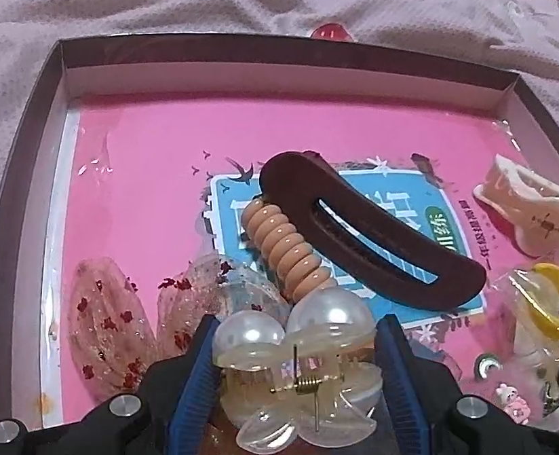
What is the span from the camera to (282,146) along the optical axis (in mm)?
214

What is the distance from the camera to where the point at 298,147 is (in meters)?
0.217

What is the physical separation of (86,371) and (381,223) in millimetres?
122

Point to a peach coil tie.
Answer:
[290,250]

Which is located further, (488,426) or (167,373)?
(167,373)

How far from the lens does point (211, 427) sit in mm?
112

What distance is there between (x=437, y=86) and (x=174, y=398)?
0.252m

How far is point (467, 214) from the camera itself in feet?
0.696

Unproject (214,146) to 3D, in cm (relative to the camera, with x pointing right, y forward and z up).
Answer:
(-3.3, 20.6, 4.1)

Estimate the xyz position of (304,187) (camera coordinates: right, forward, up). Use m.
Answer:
(0.011, 0.173, 0.017)

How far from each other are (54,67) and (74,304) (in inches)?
4.77

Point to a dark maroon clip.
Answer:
(365, 229)

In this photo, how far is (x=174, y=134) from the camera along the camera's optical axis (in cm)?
20.5

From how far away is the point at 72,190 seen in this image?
177mm

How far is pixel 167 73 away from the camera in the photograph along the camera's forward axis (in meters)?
0.210

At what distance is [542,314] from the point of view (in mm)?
149

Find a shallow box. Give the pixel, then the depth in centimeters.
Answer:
(25, 175), 14.7 centimeters

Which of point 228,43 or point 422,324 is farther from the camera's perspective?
point 228,43

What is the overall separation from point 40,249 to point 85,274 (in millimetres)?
33
